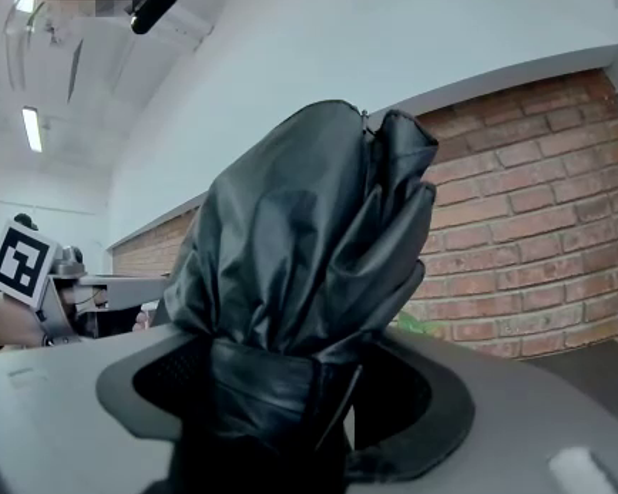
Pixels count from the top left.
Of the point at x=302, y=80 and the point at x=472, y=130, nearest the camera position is the point at x=472, y=130.
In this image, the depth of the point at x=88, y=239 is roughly 106 in.
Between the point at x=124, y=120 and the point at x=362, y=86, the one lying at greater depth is the point at x=124, y=120.
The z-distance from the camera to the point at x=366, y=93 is 18 in.
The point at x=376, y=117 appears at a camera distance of 19 in.
